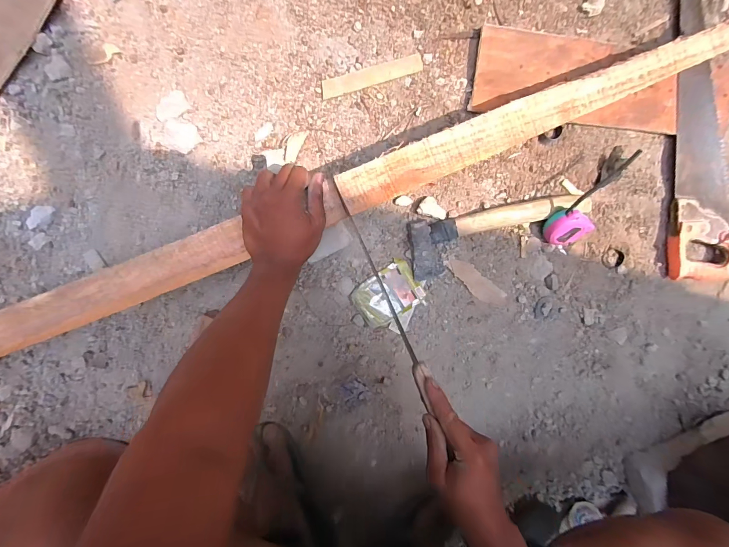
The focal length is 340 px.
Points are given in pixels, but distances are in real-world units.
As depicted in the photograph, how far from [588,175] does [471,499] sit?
1.819 feet

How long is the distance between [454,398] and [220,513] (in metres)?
0.493

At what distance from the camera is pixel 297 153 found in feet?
1.786

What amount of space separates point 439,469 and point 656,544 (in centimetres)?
28.2

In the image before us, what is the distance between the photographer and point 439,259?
1.942 ft

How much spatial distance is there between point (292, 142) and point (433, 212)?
0.827 feet

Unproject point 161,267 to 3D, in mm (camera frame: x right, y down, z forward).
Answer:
(-270, -7, 456)

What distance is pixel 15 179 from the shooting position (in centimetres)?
51.9

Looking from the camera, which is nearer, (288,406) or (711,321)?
(288,406)

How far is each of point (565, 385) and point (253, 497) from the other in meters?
0.594

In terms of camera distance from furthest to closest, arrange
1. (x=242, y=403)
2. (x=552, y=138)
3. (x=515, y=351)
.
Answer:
(x=515, y=351), (x=552, y=138), (x=242, y=403)

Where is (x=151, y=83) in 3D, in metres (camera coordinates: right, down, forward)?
(-0.322, -0.287, 0.517)

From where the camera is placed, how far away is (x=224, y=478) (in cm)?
22.3

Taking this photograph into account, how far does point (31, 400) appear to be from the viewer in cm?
57.3

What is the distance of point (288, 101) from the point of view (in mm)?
539

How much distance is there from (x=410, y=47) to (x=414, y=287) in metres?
0.388

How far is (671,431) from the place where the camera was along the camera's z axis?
68.2cm

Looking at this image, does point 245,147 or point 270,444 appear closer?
point 245,147

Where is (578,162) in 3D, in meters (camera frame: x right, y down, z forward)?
(0.373, -0.193, 0.596)

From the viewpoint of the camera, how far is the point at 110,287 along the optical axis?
459mm

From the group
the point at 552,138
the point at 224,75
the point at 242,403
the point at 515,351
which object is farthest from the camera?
the point at 515,351

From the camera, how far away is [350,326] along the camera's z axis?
594mm
